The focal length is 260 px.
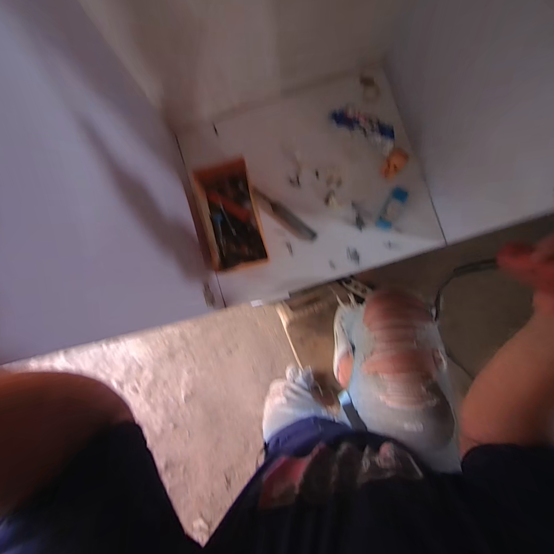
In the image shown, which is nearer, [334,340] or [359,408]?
[359,408]

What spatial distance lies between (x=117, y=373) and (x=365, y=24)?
1763 mm

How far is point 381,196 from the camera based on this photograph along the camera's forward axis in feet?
2.024

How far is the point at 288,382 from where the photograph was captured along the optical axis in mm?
886

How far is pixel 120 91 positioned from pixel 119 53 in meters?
0.075

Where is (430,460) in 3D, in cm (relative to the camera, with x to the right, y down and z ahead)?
(25.3, 30.3, 42.9)

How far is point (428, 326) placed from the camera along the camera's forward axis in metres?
0.460

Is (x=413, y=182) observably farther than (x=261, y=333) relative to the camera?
No

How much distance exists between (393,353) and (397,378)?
0.042 m

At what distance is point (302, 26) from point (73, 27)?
39.2 centimetres

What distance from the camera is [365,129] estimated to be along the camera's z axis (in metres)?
0.611

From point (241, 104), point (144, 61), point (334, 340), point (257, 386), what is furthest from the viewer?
point (257, 386)

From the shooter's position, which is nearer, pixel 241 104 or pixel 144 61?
pixel 144 61

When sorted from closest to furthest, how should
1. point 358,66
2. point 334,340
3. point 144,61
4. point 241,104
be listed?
point 144,61 → point 358,66 → point 241,104 → point 334,340

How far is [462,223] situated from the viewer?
1.862 ft

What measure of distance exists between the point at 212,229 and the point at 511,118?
1.980ft

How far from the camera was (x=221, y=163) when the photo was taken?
57.4 centimetres

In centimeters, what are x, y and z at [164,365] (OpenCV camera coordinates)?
(-66.3, 52.0, 152.5)

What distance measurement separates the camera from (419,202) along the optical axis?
0.603 meters

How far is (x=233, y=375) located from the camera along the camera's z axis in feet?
4.899

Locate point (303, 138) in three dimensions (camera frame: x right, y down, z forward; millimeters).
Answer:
(68, -348, 652)

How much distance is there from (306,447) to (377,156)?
61.7 cm

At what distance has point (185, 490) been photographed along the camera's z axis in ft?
4.915
